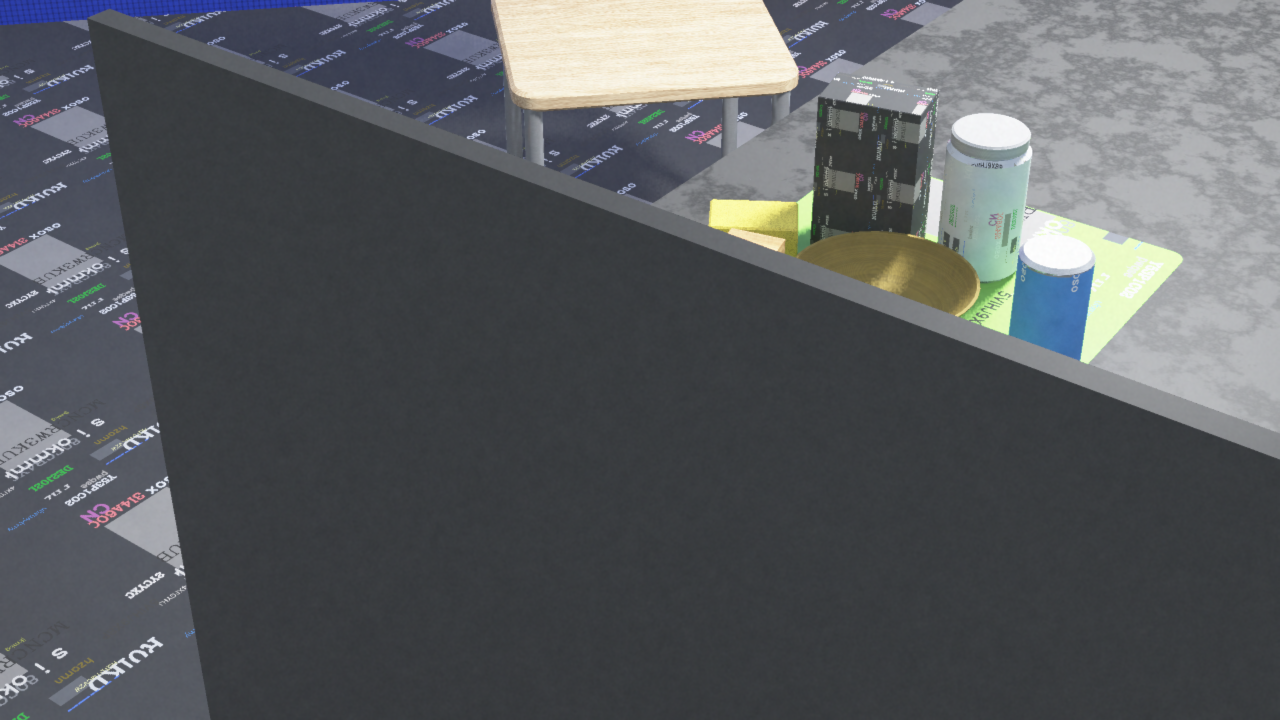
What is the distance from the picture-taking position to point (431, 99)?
151.22 inches

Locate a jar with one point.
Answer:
(986, 192)

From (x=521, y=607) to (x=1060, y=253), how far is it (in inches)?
24.17

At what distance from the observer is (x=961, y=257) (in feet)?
5.920

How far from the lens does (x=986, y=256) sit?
1.812 metres

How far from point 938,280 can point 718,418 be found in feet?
2.474

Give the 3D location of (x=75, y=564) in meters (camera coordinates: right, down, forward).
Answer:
(-0.782, 0.283, 2.627)

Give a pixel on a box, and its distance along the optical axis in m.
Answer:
(872, 157), 1.817 m

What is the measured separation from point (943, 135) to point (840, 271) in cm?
34.3

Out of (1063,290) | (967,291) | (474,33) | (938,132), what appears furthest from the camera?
(474,33)

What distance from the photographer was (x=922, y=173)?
6.012 feet

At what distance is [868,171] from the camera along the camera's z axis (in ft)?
5.993

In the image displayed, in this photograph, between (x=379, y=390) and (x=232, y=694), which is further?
(x=232, y=694)

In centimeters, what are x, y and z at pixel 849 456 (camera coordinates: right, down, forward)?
(11.7, 5.4, 105.6)

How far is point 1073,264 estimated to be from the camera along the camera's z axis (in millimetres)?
1627

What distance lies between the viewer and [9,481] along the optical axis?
2.784 meters

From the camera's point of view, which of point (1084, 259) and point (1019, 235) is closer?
point (1084, 259)

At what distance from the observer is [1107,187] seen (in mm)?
1997

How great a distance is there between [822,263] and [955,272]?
0.127 meters
